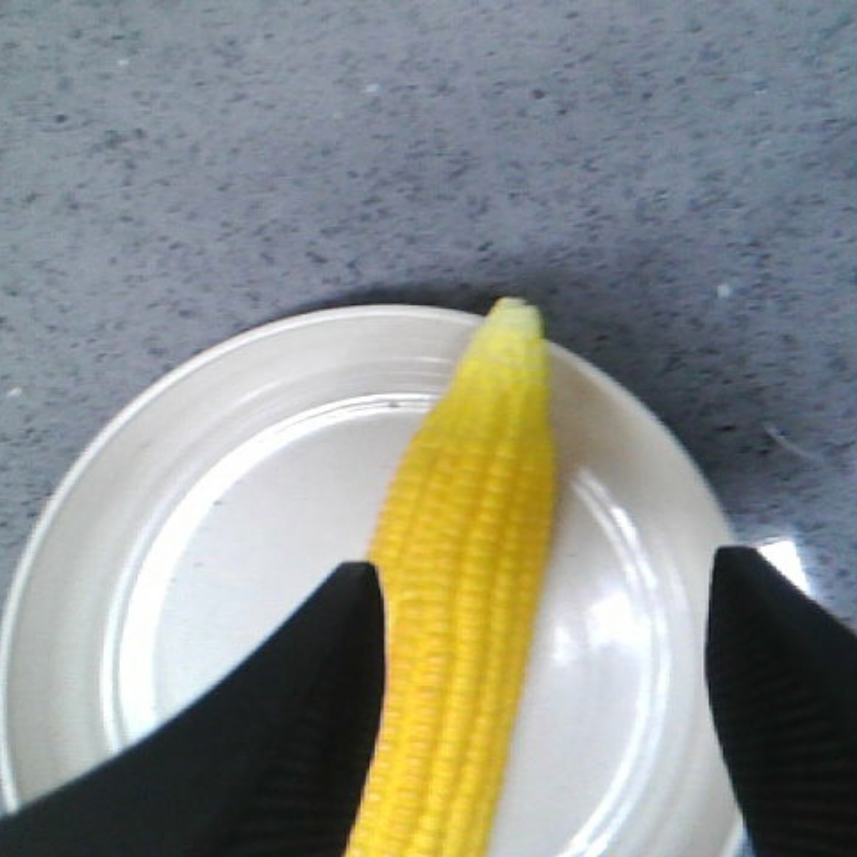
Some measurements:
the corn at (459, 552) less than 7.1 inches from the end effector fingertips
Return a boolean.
true
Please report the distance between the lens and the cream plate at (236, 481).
~9.9 inches
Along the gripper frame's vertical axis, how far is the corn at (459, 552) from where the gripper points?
1.5 inches down
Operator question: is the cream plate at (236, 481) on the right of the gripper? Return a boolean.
false
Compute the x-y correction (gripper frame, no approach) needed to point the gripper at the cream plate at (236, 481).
3.3 inches left, 1.7 inches down
